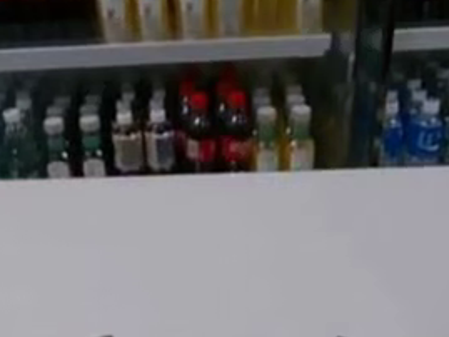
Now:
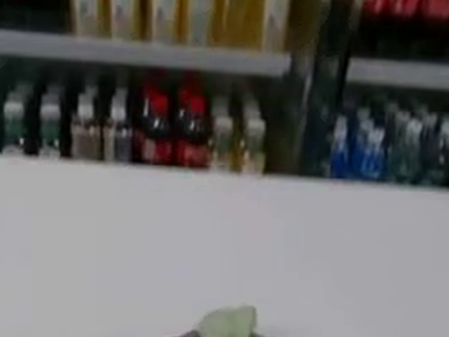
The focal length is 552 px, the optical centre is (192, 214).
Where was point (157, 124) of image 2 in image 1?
[198, 122]
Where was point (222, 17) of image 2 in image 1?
[254, 2]
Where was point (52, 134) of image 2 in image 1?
[94, 145]
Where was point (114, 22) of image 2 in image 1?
[143, 23]
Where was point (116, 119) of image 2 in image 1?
[155, 122]
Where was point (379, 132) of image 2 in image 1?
[434, 102]
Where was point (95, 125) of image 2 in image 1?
[136, 131]
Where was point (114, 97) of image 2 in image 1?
[152, 100]
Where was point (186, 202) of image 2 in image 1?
[232, 208]
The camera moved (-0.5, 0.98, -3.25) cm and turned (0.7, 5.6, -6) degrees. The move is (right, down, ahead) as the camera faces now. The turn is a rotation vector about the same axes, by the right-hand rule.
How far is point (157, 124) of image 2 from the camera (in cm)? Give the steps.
Match in image 1: (198, 122)
Lens distortion: small
With the camera's turn undone = (198, 122) rotated by (-0.7, -5.6, 6) degrees = (153, 127)
Shift in x = 153 − 157 = -4 px, too small to triangulate
Depth ≈ 113.5 cm
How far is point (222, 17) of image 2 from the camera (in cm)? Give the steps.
Match in image 1: (254, 2)
Lens distortion: small
With the camera's turn undone = (254, 2) rotated by (-0.7, -5.6, 6) degrees = (221, 16)
Shift in x = 221 − 222 = -1 px, too small to triangulate
Depth ≈ 106.8 cm
